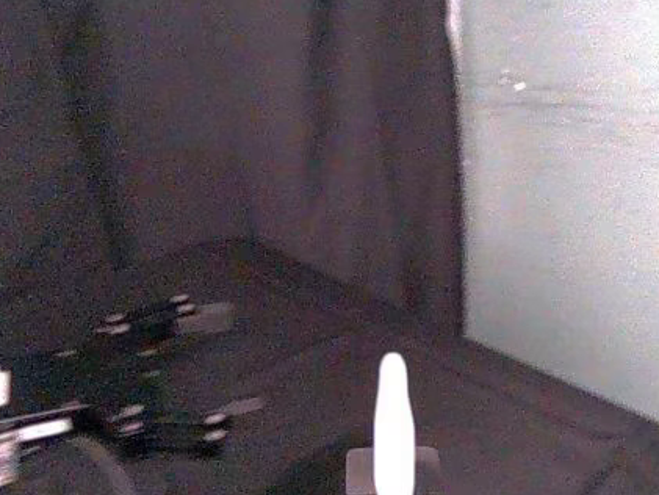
camera to the spoon handle at 393,461 distance pls
Answer in m. 0.142
camera to the spot at 69,257 distance pls
Answer in m. 0.784
camera to the spot at 390,340 distance pls
Answer in m. 0.579
camera to the spot at 149,274 distance pls
Answer in m. 0.791
camera to the spot at 639,93 distance pls
Answer in m. 0.670
camera to the spot at 362,263 distance pls
Answer in m. 0.934
